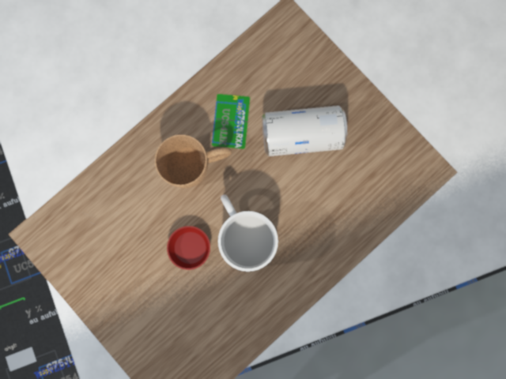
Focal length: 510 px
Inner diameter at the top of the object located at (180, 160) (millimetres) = 72
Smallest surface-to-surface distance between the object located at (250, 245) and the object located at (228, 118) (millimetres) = 87
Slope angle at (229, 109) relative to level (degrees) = 0
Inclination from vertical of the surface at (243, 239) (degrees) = 90
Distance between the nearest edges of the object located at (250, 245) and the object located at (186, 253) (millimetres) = 17
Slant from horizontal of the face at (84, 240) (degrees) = 0
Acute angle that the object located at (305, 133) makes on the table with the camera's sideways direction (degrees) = 5
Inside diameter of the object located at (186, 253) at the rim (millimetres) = 62
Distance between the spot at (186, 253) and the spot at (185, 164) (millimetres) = 138
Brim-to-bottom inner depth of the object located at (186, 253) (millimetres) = 20
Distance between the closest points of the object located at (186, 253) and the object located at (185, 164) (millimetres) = 58
